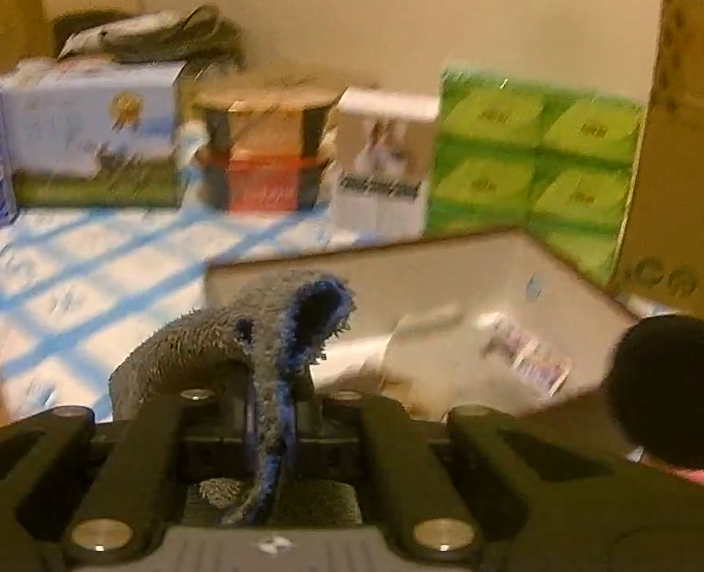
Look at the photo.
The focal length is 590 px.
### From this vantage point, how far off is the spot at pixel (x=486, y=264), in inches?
approx. 24.3in

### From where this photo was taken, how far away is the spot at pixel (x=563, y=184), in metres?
approx. 0.701m

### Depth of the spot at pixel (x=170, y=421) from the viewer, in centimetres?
approx. 9.3cm

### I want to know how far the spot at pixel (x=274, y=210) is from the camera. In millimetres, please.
approx. 862mm

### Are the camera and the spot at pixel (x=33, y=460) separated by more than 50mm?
yep

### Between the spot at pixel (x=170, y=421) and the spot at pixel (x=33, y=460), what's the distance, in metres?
approx. 0.026m

